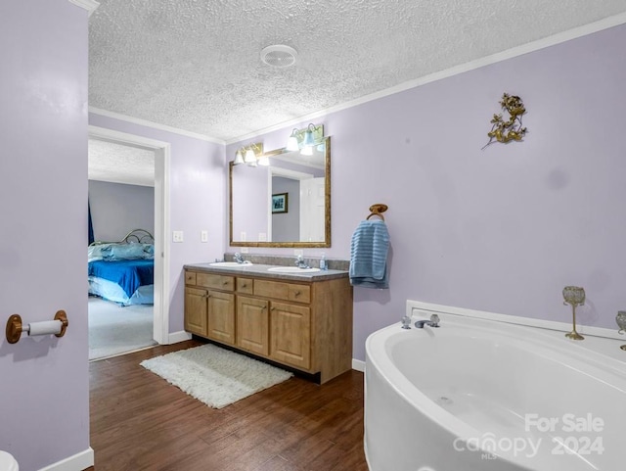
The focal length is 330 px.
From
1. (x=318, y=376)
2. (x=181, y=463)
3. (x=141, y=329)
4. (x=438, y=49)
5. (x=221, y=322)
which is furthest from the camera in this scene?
(x=141, y=329)

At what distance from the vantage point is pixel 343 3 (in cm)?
159

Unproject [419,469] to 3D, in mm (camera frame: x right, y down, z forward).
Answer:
(322, 710, 1009)

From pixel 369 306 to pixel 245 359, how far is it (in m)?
1.17

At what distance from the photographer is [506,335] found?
1.86 meters

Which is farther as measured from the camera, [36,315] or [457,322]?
[457,322]

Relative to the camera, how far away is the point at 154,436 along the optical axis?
1803 millimetres

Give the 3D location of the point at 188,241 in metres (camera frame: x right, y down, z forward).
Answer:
(-1.33, 0.06, 3.55)

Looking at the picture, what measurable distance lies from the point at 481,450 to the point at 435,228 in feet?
5.29

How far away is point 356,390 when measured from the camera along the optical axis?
92.8 inches

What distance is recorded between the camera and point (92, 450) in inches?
61.9

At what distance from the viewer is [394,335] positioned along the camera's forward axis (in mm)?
1821

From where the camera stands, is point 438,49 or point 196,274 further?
point 196,274

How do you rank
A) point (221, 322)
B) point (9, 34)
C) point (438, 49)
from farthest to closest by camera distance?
1. point (221, 322)
2. point (438, 49)
3. point (9, 34)

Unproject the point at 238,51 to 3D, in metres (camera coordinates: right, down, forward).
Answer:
(-0.45, -1.11, 2.00)

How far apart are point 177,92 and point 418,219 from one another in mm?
2075

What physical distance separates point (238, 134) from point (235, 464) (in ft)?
10.0

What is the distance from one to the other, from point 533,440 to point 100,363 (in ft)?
10.2

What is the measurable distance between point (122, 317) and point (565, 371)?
4724 mm

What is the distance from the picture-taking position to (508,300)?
78.4 inches

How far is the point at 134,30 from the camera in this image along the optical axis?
5.96ft

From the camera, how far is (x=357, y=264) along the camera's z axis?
2.47 m

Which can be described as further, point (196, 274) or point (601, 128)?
point (196, 274)
